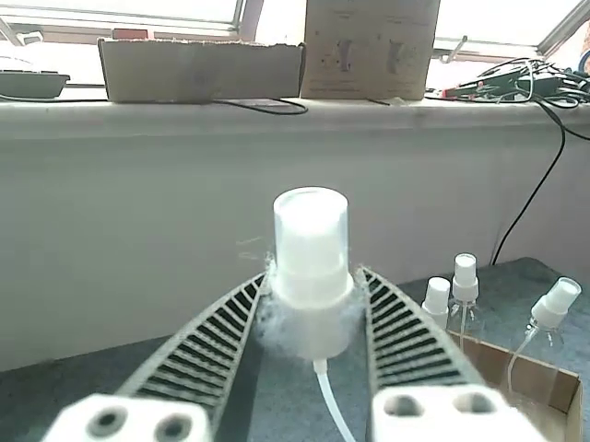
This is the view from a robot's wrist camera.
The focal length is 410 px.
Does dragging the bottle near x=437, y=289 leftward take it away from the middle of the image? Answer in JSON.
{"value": "no"}

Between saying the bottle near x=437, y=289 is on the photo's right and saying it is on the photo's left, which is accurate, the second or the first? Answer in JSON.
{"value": "the first"}

